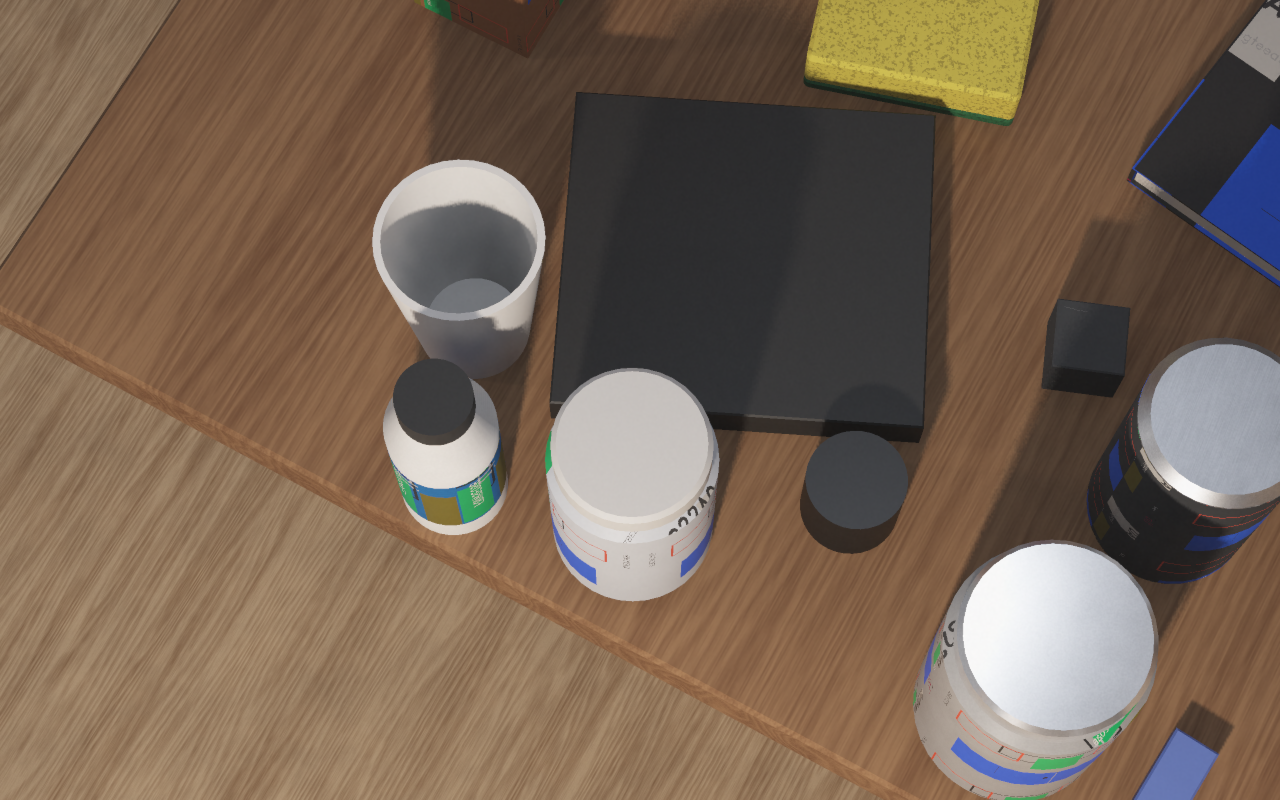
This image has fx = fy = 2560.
Give an estimate of the distance between the cup at pixel (x=463, y=262) and the jar at pixel (x=632, y=483). Measure in inches. Number only.
7
Say how far the surface at (x=1155, y=692) is from the surface at (x=897, y=504). Measure in inches. Number only.
5
the camera and the jar at pixel (x=632, y=483) more than 30 inches apart?
Yep.
How much farther from the viewer is the surface at (x=189, y=34) than the can at pixel (x=1191, y=463) (inches)? Number only.
7
